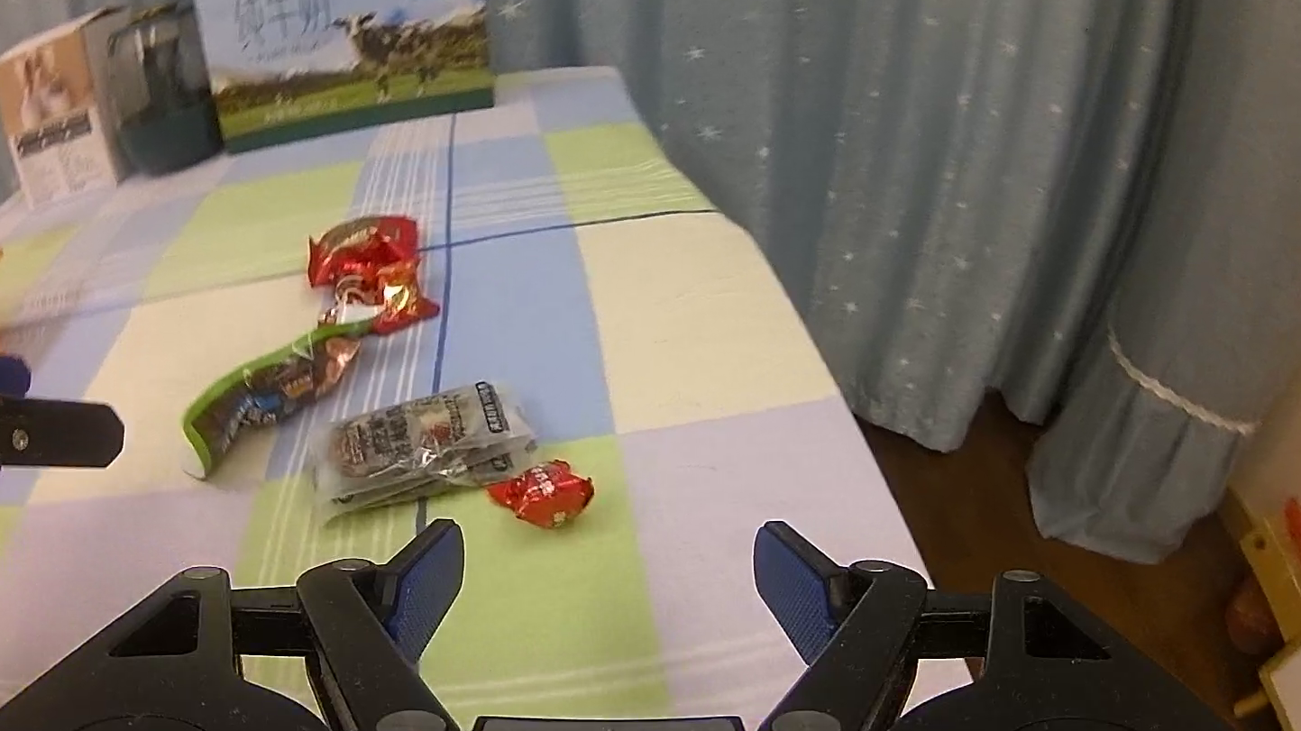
To fit around the red candy @ 546,495, the fingers should spread 28mm.
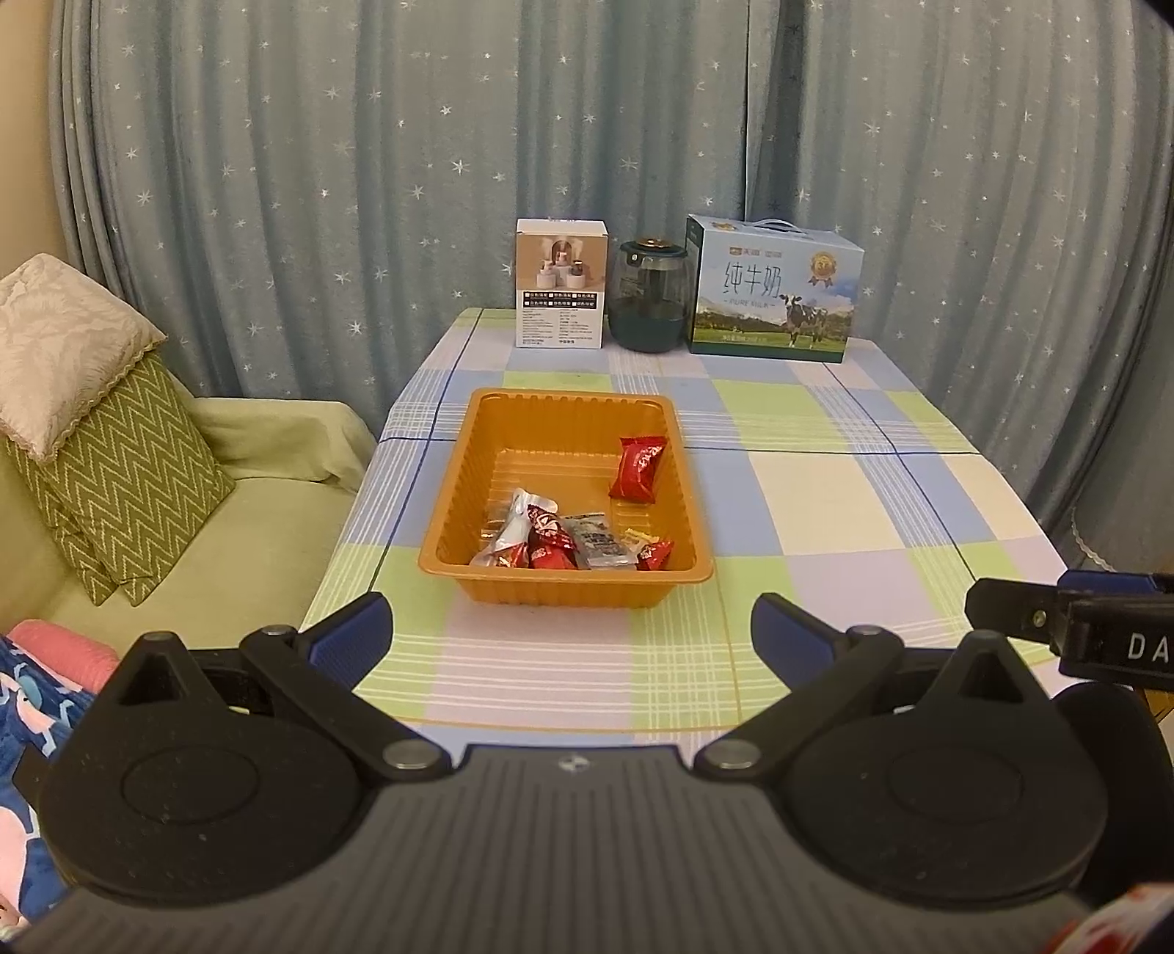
To fit around the small white box @ 560,260, the fingers should spread 132mm.
